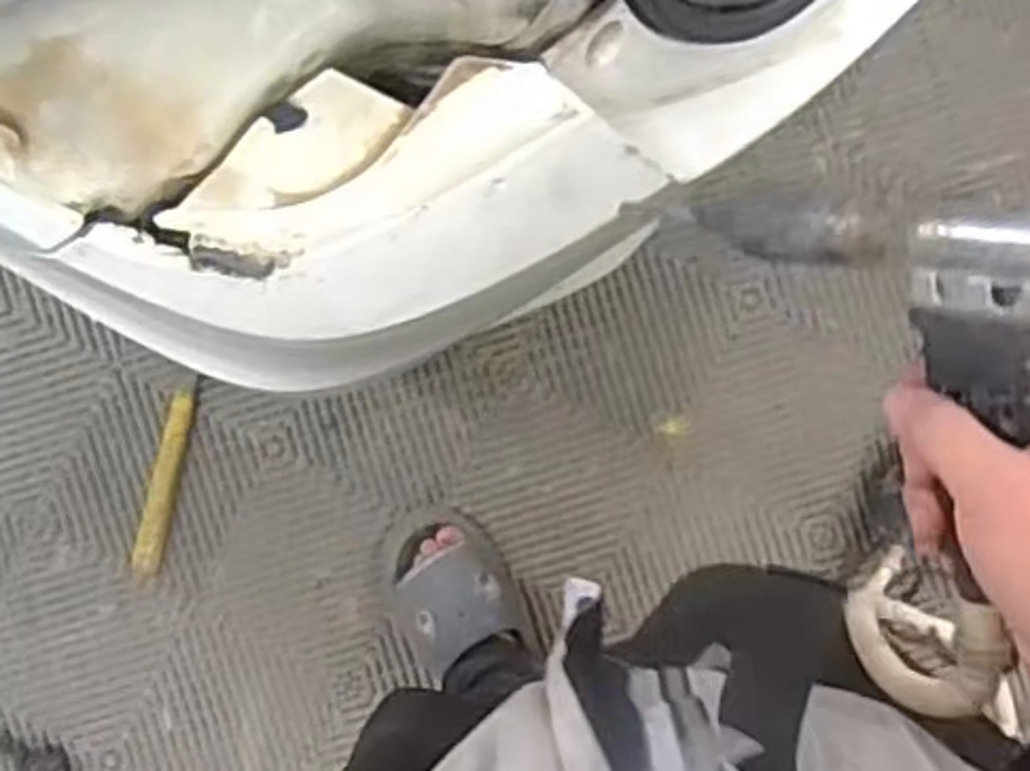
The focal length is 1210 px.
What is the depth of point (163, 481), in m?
1.25
